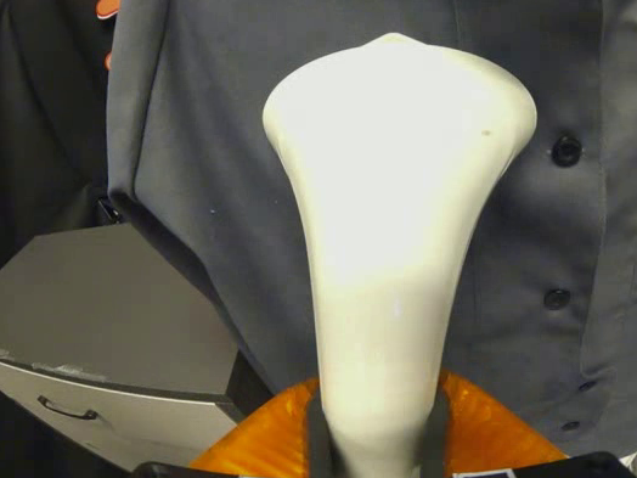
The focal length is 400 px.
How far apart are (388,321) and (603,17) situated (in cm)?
16.7

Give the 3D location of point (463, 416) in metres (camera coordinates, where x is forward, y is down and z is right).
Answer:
(0.101, 0.061, 0.040)

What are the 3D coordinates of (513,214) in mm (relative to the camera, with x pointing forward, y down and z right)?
(181, -13, 96)

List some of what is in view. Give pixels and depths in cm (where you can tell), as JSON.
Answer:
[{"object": "white garment steamer", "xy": [396, 184]}, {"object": "grey cabinet", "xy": [97, 331], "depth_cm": 36.1}]

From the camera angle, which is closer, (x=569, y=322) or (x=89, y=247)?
(x=569, y=322)

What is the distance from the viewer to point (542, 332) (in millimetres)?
215

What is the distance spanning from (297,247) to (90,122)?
1059 mm

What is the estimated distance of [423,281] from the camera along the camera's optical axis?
10.4 cm

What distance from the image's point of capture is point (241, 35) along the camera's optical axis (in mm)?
166

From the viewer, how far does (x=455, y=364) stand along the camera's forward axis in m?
0.242

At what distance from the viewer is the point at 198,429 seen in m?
0.334

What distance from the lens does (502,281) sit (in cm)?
20.5

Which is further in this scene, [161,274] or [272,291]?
[161,274]

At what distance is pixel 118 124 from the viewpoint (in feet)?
0.544

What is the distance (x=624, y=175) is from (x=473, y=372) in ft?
0.571

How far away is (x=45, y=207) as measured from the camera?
3.135 ft

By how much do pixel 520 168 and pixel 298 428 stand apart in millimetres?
157

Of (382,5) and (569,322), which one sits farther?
(569,322)
